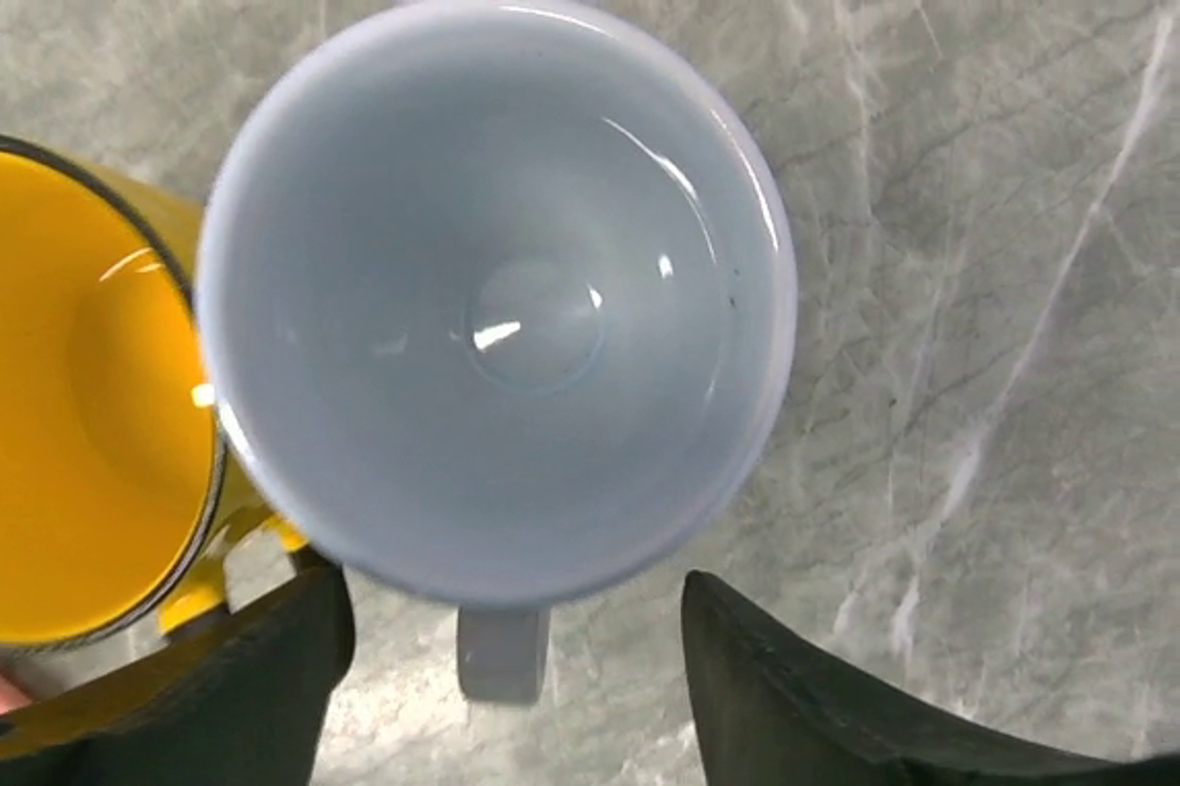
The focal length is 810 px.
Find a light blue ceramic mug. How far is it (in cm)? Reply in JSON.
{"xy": [430, 225], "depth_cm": 14.3}
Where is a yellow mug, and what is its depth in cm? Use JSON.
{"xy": [54, 494], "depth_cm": 18.7}
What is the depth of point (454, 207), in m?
0.143
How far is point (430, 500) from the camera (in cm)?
13.3
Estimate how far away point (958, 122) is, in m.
0.192
